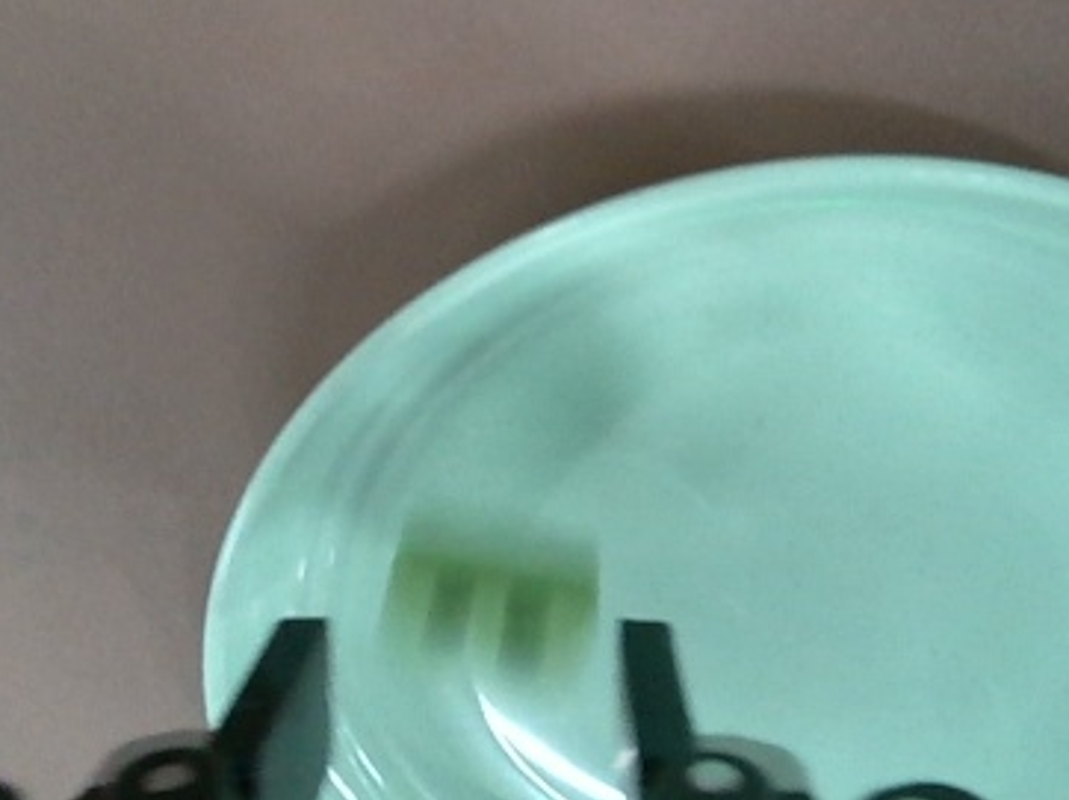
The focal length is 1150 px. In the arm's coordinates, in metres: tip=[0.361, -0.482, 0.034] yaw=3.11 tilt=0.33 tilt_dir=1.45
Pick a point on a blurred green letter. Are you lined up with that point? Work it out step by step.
Blurred green letter: pixel (494, 606)
Where the gripper would land: (486, 578)
Error right in the image ≈ 0.001 m
Error up in the image ≈ -0.007 m
Image right, in the arm's axes = (cos(yaw), sin(yaw)) = (cos(3.11), sin(3.11)) = (-1.000, 0.032)
Image up, in the arm's axes = (-sin(yaw), cos(yaw)) = (-0.032, -1.000)
Move = error right × image right + error up × image up = 0.001 × (-1.000, 0.032) + (-0.007) × (-0.032, -1.000) = (-0.001, 0.007) m
New position = tip + move = (0.361, -0.482) + (-0.001, 0.007) = (0.360, -0.475) m
Distance to move = √((-0.001)² + 0.007²) = 0.007 m
Lined up (within 0.02 m)? 0.007 < 0.02, so yes
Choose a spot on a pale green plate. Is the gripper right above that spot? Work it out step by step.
Pale green plate: pixel (916, 459)
Where the gripper would land: (486, 578)
Error right in the image ≈ 0.071 m
Error up in the image ≈ 0.021 m
Image right, in the arm's axes = (cos(yaw), sin(yaw)) = (cos(3.11), sin(3.11)) = (-1.000, 0.032)
Image up, in the arm's axes = (-sin(yaw), cos(yaw)) = (-0.032, -1.000)
Move = error right × image right + error up × image up = 0.071 × (-1.000, 0.032) + 0.021 × (-0.032, -1.000) = (-0.072, -0.019) m
New position = tip + move = (0.361, -0.482) + (-0.072, -0.019) = (0.289, -0.501) m
Distance to move = √((-0.072)² + (-0.019)²) = 0.074 m
Lined up (within 0.02 m)? 0.074 ≥ 0.02, so no
